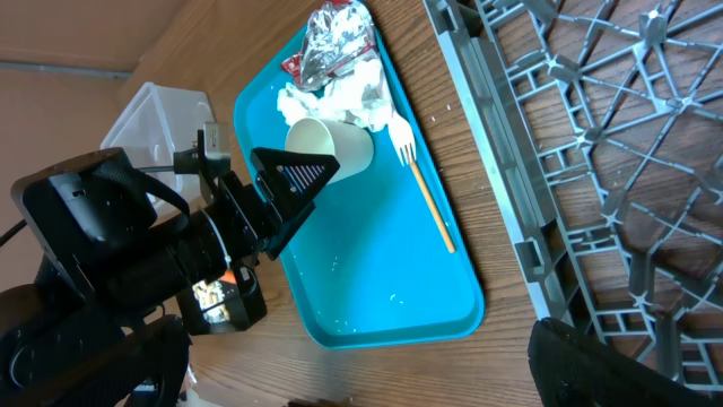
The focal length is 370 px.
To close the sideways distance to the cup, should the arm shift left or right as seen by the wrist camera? left
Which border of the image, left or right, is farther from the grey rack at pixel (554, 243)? left
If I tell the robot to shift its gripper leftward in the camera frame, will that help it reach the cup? yes
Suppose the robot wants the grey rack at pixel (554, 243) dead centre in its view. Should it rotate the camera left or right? right
